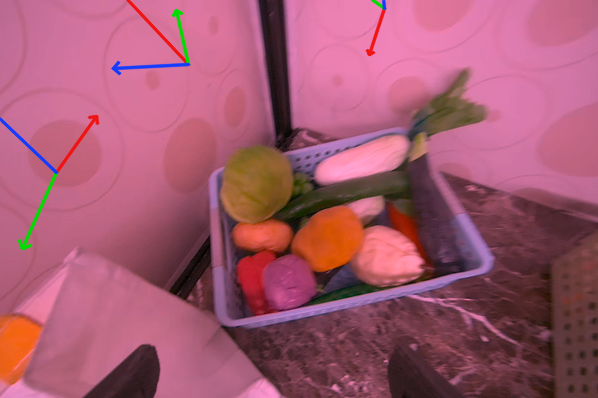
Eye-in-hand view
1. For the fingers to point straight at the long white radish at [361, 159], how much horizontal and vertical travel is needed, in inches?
right 5.0; up 0.2
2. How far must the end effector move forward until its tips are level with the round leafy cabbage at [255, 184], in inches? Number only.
8.2
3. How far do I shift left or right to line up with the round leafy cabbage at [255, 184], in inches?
left 0.6
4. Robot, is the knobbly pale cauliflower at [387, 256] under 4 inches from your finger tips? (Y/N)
N
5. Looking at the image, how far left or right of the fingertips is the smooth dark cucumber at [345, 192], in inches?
right 4.0
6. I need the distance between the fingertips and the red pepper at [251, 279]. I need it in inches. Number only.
8.1
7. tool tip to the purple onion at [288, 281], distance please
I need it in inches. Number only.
5.9
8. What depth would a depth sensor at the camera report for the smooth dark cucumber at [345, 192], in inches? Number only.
12.9
